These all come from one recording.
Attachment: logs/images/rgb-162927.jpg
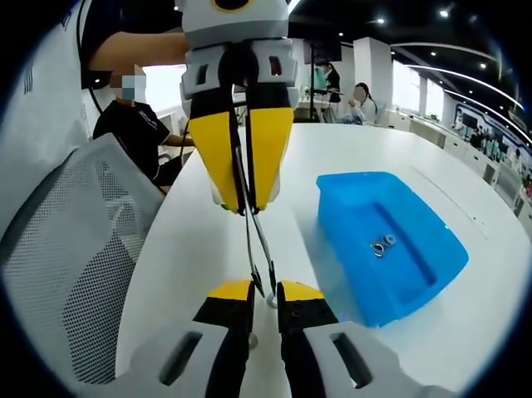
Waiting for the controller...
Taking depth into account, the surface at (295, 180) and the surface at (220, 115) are 23 cm apart.
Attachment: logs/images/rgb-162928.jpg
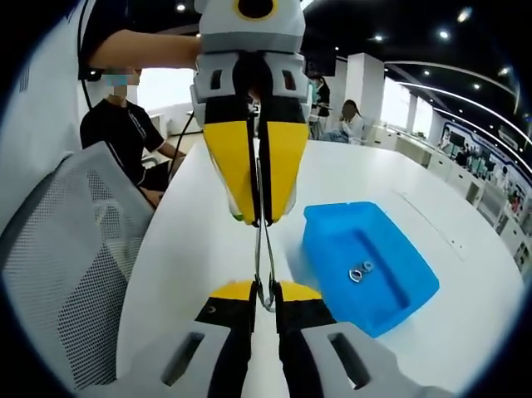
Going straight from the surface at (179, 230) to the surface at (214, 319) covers 21 cm.
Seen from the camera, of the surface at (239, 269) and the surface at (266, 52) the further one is the surface at (239, 269).
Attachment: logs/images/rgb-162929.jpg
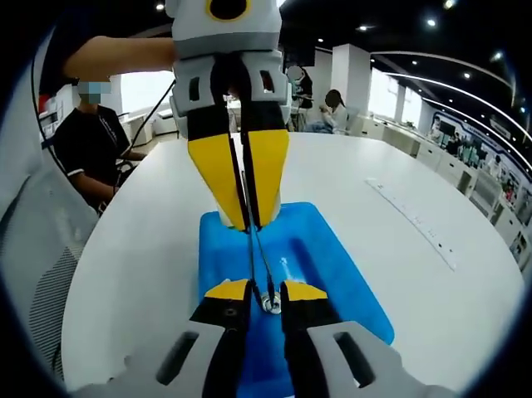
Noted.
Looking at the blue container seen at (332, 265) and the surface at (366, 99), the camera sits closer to the blue container seen at (332, 265).
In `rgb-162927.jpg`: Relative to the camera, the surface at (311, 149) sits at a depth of 42 cm.
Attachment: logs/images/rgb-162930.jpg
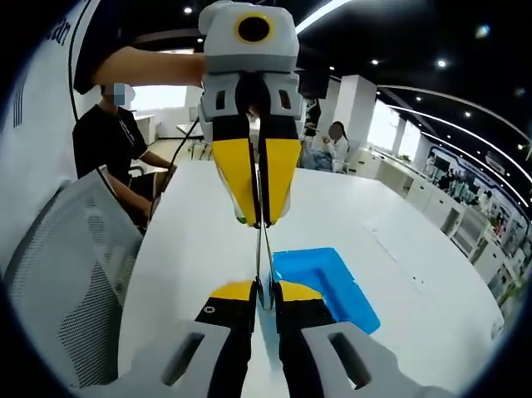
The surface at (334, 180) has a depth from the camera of 80 cm.
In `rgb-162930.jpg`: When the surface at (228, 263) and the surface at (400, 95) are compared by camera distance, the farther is the surface at (400, 95).
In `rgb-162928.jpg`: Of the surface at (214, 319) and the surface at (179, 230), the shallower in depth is the surface at (214, 319).
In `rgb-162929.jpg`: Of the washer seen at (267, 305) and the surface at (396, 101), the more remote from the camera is the surface at (396, 101).
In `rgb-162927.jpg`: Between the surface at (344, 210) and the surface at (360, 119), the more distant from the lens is the surface at (360, 119).
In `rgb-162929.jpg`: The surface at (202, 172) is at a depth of 8 cm.
